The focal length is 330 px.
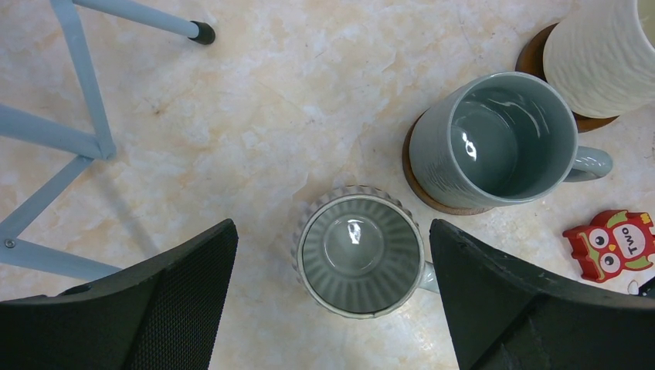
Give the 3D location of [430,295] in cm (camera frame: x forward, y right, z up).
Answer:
(30.7, 9.0, -10.2)

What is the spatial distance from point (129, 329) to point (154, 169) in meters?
0.282

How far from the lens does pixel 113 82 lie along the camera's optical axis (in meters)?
0.324

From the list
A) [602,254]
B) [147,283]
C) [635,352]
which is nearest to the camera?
[635,352]

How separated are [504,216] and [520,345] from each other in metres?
0.262

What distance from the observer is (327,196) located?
249mm

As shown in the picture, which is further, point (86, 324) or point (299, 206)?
point (299, 206)

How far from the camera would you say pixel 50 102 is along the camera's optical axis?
0.322 meters

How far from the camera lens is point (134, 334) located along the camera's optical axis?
71mm

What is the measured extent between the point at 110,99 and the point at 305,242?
9.87 inches

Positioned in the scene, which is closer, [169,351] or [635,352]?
[635,352]

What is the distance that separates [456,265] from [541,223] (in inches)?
9.76

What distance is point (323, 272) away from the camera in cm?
28.8

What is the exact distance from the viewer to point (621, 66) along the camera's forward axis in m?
0.238

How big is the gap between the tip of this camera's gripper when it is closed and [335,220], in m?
0.149

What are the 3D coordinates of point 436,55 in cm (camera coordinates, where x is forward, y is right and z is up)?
(32.8, 10.3, 12.8)

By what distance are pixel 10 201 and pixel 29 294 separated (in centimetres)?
8.9

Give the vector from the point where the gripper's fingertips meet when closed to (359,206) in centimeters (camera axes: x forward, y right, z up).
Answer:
(13.5, 2.3, 0.1)

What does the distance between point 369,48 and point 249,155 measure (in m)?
0.158

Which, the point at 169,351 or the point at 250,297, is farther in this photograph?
the point at 250,297

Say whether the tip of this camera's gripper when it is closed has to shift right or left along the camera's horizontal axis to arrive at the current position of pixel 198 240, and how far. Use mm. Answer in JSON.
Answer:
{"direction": "left", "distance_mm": 46}

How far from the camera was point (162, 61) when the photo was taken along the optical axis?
327mm

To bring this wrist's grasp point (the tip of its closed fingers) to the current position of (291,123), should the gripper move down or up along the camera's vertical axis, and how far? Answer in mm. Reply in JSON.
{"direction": "up", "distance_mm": 78}

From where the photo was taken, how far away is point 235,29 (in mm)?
330

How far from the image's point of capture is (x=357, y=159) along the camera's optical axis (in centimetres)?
31.8

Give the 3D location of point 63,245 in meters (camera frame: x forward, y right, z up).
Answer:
(0.310, -0.253, -0.057)

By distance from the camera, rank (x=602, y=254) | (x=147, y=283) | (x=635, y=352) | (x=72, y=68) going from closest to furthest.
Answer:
1. (x=635, y=352)
2. (x=147, y=283)
3. (x=602, y=254)
4. (x=72, y=68)
